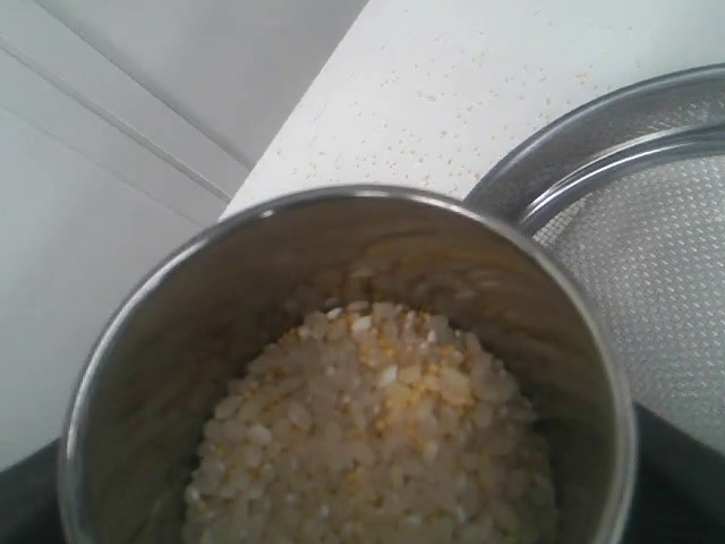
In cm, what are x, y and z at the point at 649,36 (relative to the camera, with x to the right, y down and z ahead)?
(14.8, -10.7, 28.8)

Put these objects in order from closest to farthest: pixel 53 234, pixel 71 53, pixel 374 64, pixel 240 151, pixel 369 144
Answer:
pixel 369 144 < pixel 374 64 < pixel 71 53 < pixel 53 234 < pixel 240 151

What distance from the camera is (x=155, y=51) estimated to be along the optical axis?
0.774 m

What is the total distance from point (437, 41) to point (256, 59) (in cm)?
56.2

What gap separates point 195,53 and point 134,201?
0.233 meters

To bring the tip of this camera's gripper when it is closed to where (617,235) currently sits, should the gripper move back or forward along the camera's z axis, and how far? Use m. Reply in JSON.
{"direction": "forward", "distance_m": 0.126}

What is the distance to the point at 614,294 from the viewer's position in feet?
0.783

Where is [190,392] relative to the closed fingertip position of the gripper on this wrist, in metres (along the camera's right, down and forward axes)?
(-0.032, -0.006, -0.021)

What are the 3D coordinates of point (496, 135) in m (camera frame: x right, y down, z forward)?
(0.076, -0.062, 0.314)

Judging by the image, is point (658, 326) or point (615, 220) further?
point (615, 220)

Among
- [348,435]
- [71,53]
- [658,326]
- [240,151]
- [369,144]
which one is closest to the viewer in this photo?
[348,435]

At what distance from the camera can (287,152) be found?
411mm

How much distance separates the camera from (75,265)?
2.619 feet

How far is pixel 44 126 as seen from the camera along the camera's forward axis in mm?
716

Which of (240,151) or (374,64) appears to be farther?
(240,151)

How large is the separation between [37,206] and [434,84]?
609mm

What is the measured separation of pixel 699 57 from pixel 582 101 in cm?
5.4

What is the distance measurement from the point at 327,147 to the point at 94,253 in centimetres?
56.2

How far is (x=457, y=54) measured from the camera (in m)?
0.360

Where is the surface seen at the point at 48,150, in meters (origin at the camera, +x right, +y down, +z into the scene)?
(-0.403, -0.125, 0.728)

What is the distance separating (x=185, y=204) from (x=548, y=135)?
755mm

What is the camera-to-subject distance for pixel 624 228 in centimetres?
24.5

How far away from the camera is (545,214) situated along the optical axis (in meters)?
0.256

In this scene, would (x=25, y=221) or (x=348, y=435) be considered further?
(x=25, y=221)

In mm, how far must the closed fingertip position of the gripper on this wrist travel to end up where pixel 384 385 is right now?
22

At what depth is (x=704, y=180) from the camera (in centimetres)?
23.1

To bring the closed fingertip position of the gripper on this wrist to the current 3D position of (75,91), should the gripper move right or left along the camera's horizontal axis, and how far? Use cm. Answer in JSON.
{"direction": "left", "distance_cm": 36.8}
